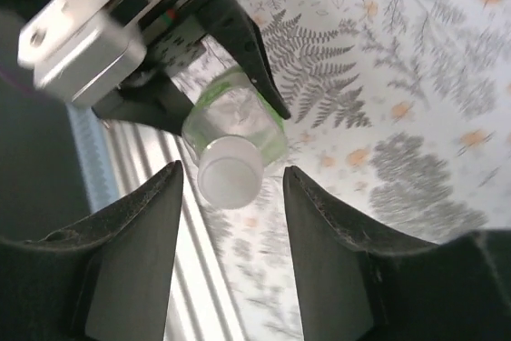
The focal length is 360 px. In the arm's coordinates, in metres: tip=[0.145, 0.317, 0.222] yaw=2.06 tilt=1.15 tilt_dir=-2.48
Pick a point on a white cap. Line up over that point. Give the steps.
White cap: pixel (230, 177)
Where the gripper would land: (250, 177)
Offset right in the image ≈ -0.009 m
Offset up in the image ≈ 0.000 m
Image right, in the arm's axes = (cos(yaw), sin(yaw)) = (cos(2.06), sin(2.06)) = (-0.470, 0.883)
Image up, in the arm's axes = (-sin(yaw), cos(yaw)) = (-0.883, -0.470)
Move = offset right × image right + offset up × image up = -0.009 × (-0.470, 0.883) + 0.000 × (-0.883, -0.470) = (0.004, -0.008) m
Target = tip + move = (0.145, 0.317) + (0.004, -0.008) = (0.149, 0.309) m
Length of the move = √(0.004² + (-0.008)²) = 0.009 m
Lined up before the move (within 0.02 m)? 0.009 < 0.02, so yes
